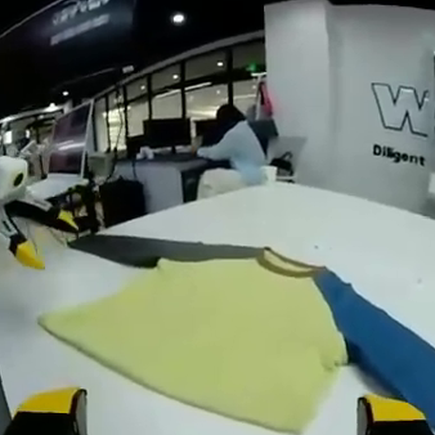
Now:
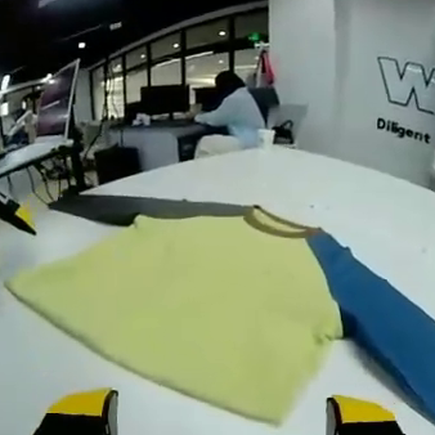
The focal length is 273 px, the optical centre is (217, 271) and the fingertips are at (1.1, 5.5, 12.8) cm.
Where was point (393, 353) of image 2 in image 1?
[393, 375]
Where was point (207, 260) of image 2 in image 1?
[228, 301]
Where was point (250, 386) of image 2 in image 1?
[274, 405]
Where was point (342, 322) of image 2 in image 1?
[347, 350]
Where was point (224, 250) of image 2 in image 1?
[241, 291]
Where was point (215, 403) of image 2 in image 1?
[245, 419]
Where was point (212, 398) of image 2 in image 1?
[243, 415]
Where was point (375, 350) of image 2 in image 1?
[377, 374]
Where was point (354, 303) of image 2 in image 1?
[357, 333]
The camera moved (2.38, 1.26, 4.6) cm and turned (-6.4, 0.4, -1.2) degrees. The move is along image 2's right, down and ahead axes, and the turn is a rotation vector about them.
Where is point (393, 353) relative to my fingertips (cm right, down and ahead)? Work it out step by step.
Same point in image 1: (393, 375)
Lens distortion: too large to triangulate
Estimated depth ~ 20.6 cm
Right of the camera ~ 16.2 cm
Down from the camera ~ 7.5 cm
From the fingertips = (right, down, depth) - fingertips = (16.2, 7.5, 20.6) - (1.1, 5.5, 12.8) = (15.1, 2.0, 7.8) cm
Would the fingertips close on that exact spot? no
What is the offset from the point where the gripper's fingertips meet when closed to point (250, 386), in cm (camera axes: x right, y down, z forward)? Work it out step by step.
Same point in image 1: (274, 405)
Lens distortion: too large to triangulate
Estimated depth ~ 19.6 cm
Right of the camera ~ 2.6 cm
Down from the camera ~ 8.9 cm
From the fingertips = (right, down, depth) - fingertips = (2.6, 8.9, 19.6) - (1.1, 5.5, 12.8) = (1.5, 3.4, 6.8) cm
Would the fingertips close on that exact spot? no
